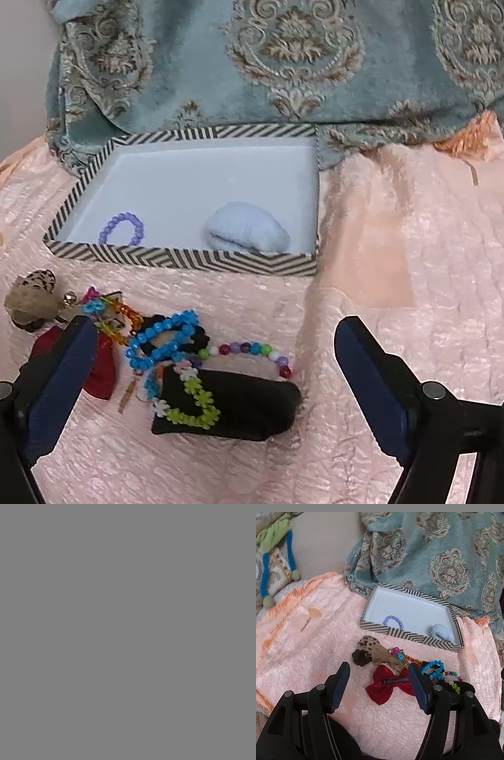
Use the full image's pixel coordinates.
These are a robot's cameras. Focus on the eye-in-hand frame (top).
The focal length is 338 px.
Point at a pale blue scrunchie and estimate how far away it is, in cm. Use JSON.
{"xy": [247, 234], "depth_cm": 32.4}
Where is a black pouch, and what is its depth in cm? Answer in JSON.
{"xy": [242, 406], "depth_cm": 20.0}
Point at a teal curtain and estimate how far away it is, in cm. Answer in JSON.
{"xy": [264, 7], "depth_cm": 41.4}
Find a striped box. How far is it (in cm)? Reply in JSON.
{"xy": [176, 261], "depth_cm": 34.8}
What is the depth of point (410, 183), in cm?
34.7
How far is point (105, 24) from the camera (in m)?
0.467
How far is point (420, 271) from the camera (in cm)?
28.6
